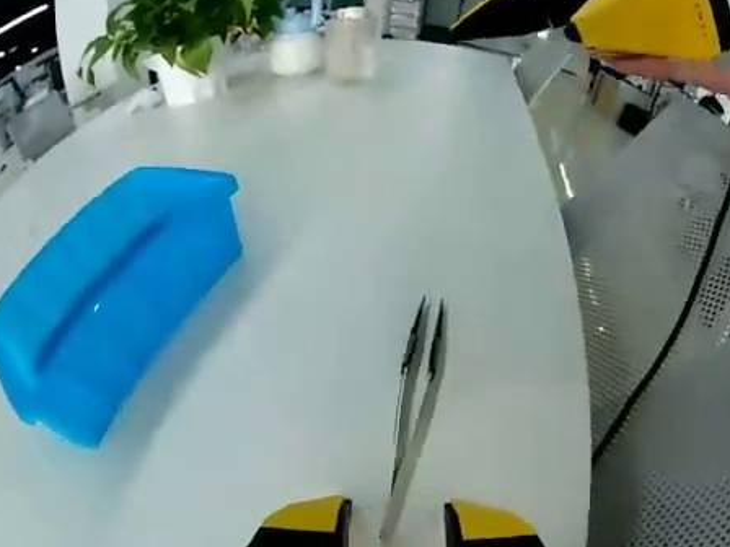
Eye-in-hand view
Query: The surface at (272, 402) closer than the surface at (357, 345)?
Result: Yes
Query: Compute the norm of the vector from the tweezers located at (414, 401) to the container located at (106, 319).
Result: My estimate is 148 mm.
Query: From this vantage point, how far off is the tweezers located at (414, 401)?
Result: The tweezers located at (414, 401) sits about 145 mm away.
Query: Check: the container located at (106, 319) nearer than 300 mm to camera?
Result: Yes
